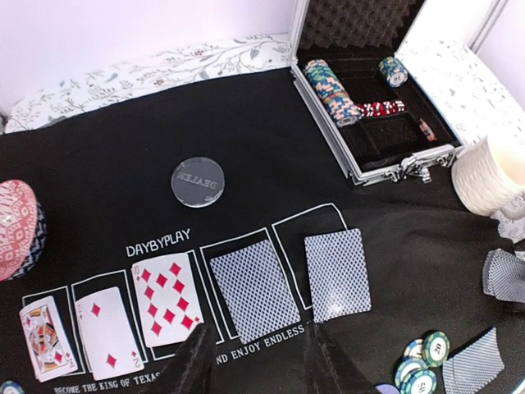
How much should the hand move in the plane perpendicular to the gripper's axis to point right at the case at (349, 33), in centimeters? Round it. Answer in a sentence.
In the wrist camera view, aligning the jaws with the case at (349, 33) takes a move of 13 centimetres right and 15 centimetres up.
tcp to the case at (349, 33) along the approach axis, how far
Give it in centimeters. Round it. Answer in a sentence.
Projected onto the approach axis, the distance from the fingertips to the case at (349, 33) comes to 36 centimetres.
